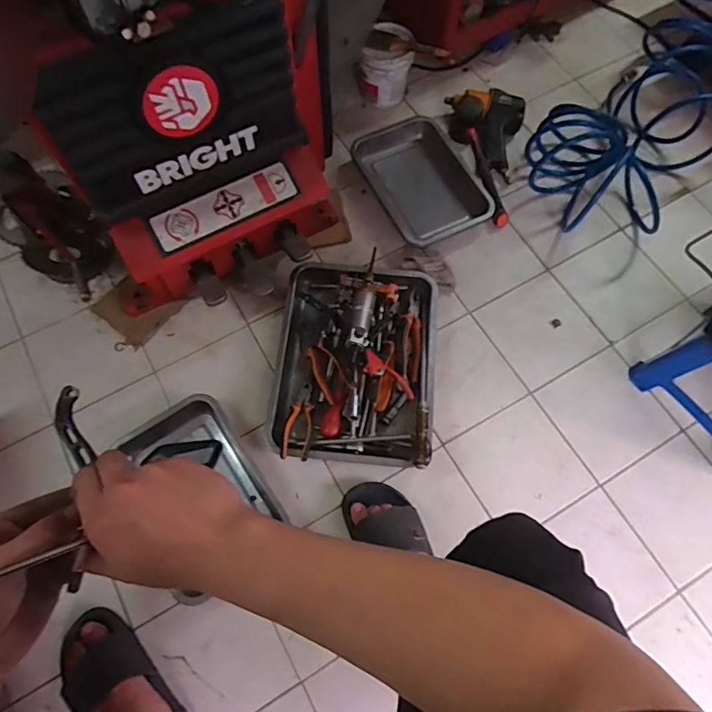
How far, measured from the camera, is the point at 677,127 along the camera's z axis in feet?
3.903

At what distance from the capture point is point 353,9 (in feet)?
3.209

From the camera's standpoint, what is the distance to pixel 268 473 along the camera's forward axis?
89.8 cm

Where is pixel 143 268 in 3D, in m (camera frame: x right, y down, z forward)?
(-0.339, -0.140, 0.812)

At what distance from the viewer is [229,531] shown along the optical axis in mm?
331

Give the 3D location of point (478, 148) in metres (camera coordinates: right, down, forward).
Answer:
(0.279, -0.470, 1.164)

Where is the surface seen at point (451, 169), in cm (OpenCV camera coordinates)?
(21.4, -41.7, 114.9)

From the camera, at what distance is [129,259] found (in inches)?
30.90

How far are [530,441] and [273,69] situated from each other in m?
0.744

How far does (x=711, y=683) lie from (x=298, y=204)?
1.012m

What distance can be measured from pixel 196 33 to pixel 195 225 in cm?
29.2

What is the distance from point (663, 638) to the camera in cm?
80.4

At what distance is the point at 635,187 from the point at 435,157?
17.68 inches

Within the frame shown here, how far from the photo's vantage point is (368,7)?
1003 millimetres

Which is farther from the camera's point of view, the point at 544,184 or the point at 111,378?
the point at 544,184

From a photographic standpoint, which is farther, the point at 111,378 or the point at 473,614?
the point at 111,378

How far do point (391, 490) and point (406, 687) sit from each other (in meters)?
0.588

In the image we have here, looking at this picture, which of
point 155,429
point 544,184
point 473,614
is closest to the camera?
point 473,614

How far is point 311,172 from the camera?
85.1cm

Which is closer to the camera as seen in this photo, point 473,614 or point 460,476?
point 473,614

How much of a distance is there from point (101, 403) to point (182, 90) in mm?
605

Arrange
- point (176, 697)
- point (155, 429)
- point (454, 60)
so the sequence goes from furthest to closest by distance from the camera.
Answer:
point (454, 60) → point (155, 429) → point (176, 697)

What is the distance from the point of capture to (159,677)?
79.2cm
